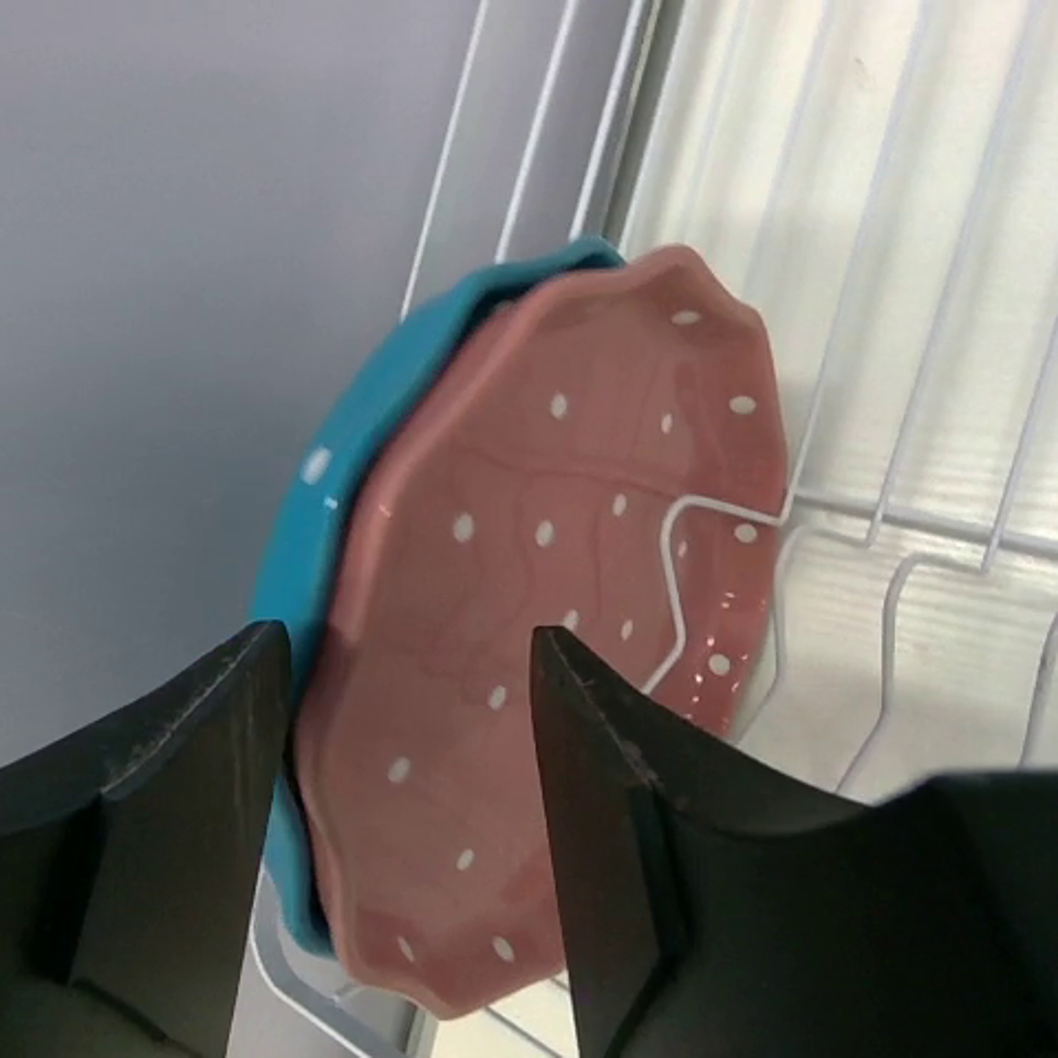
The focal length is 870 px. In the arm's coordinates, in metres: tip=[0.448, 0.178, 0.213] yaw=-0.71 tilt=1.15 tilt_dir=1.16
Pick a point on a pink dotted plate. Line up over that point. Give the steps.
Pink dotted plate: pixel (461, 607)
Spot straight below the gripper: (670, 667)
Gap right in the image ~ -0.010 m
Gap up in the image ~ 0.010 m
Image right, in the arm's axes = (cos(yaw), sin(yaw)) = (cos(-0.71), sin(-0.71)) = (0.758, -0.652)
Image up, in the arm's axes = (-sin(yaw), cos(yaw)) = (0.652, 0.758)
Move = gap right * image right + gap up * image up = -0.010 * (0.758, -0.652) + 0.010 * (0.652, 0.758) = (-0.001, 0.014) m
New position = tip + move = (0.448, 0.178) + (-0.001, 0.014) = (0.447, 0.192) m
Distance to move = sqrt((-0.001)**2 + 0.014**2) = 0.014 m
Lined up already (within 0.02 m)? 0.014 < 0.02, so yes
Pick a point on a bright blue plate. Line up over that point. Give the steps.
Bright blue plate: pixel (325, 508)
Spot straight below the gripper: (670, 667)
Gap right in the image ~ -0.014 m
Gap up in the image ~ 0.024 m
Image right, in the arm's axes = (cos(yaw), sin(yaw)) = (cos(-0.71), sin(-0.71)) = (0.758, -0.652)
Image up, in the arm's axes = (-sin(yaw), cos(yaw)) = (0.652, 0.758)
Move = gap right * image right + gap up * image up = -0.014 * (0.758, -0.652) + 0.024 * (0.652, 0.758) = (0.005, 0.027) m
New position = tip + move = (0.448, 0.178) + (0.005, 0.027) = (0.453, 0.205) m
Distance to move = sqrt(0.005**2 + 0.027**2) = 0.027 m
Lined up already (within 0.02 m)? 0.027 >= 0.02, so no
